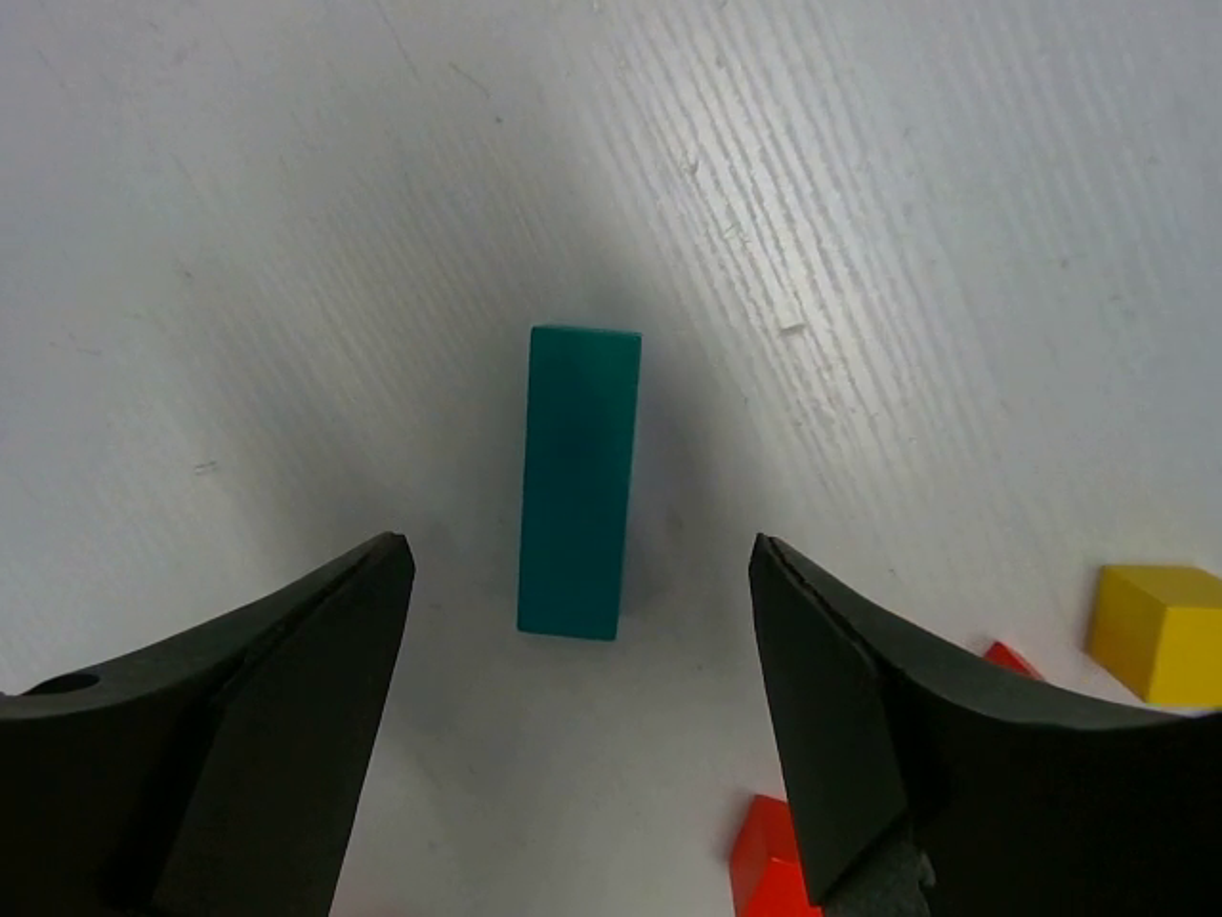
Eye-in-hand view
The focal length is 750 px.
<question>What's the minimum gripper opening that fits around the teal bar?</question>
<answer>2.4 centimetres</answer>
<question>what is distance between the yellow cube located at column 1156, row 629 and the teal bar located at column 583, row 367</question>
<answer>14.3 centimetres</answer>
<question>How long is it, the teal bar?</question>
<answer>7.5 centimetres</answer>
